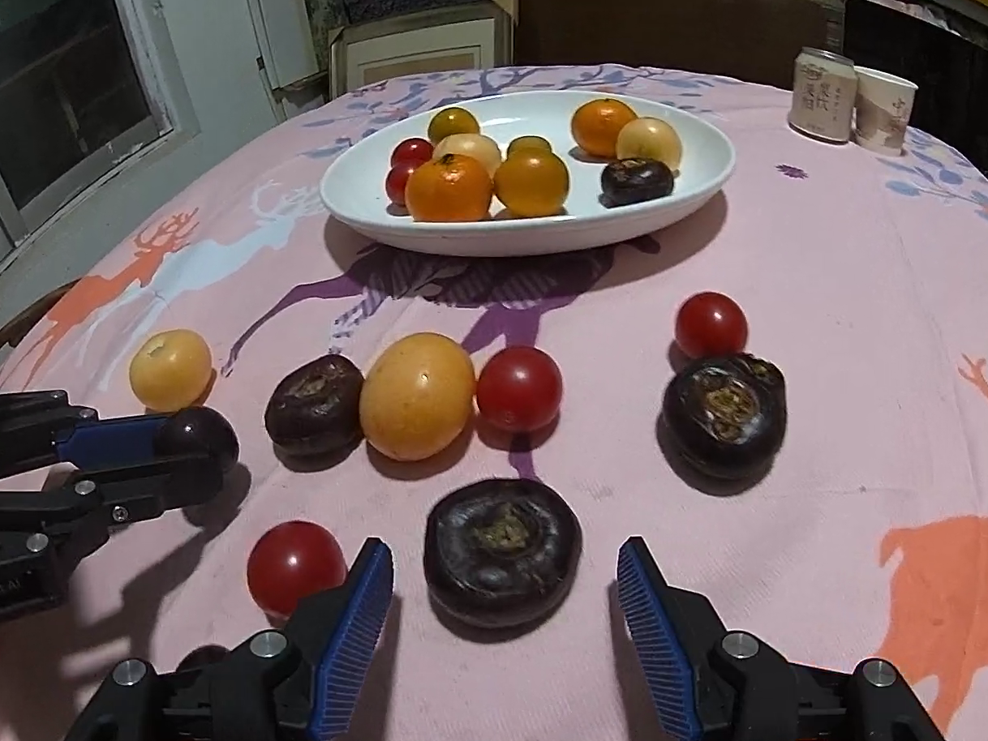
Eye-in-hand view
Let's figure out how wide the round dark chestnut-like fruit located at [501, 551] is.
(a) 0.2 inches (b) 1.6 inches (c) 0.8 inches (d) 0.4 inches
(b) 1.6 inches
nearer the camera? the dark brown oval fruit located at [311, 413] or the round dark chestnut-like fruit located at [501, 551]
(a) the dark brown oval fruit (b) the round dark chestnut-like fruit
(b) the round dark chestnut-like fruit
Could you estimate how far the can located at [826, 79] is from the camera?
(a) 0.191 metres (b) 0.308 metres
(b) 0.308 metres
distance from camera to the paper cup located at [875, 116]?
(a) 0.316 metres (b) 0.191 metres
(a) 0.316 metres
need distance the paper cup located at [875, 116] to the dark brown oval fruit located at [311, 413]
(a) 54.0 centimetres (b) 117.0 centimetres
(a) 54.0 centimetres
